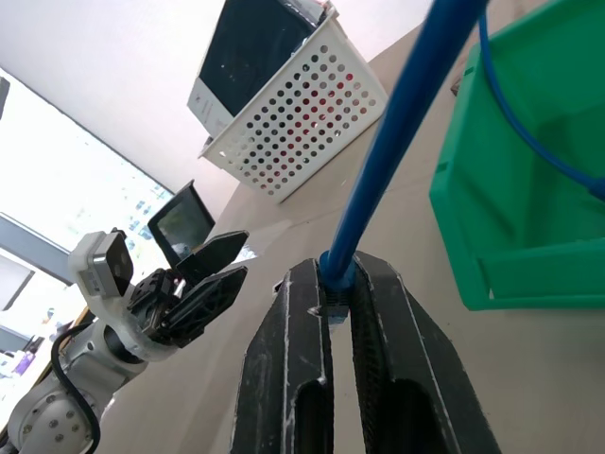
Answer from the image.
Depth to the bin at pixel (529, 188), please. (Unit: m) Tell me briefly.
0.220 m, roughly.
Need depth of the spot at pixel (473, 145) from the camera. (Unit: m) Tell me briefly.
Depth: 0.186 m.
what depth is the spot at pixel (484, 232) at
(Unit: m) Answer in a sentence.
That's 0.175 m.
Give me the depth of the spot at pixel (314, 356). (Unit: m) Tell me briefly.
About 0.061 m.
